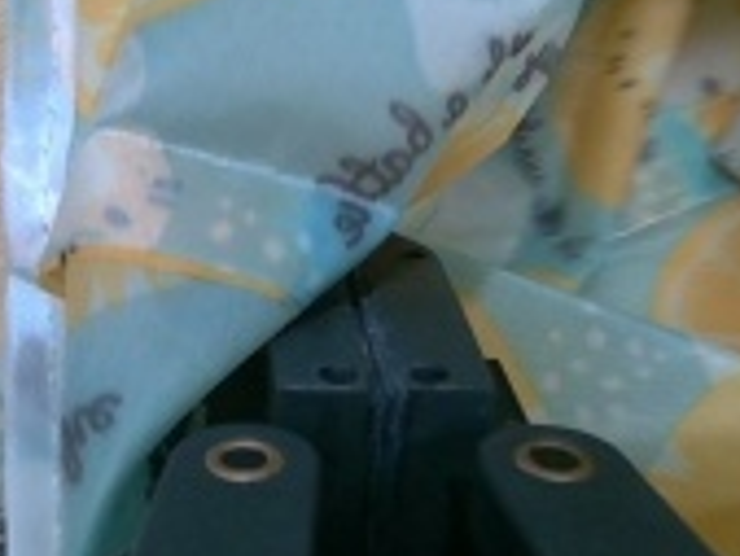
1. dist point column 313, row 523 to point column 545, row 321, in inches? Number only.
2.9
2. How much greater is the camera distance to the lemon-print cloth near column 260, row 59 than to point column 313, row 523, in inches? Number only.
1.4
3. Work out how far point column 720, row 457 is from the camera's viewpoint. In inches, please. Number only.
5.0
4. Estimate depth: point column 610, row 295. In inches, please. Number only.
6.0
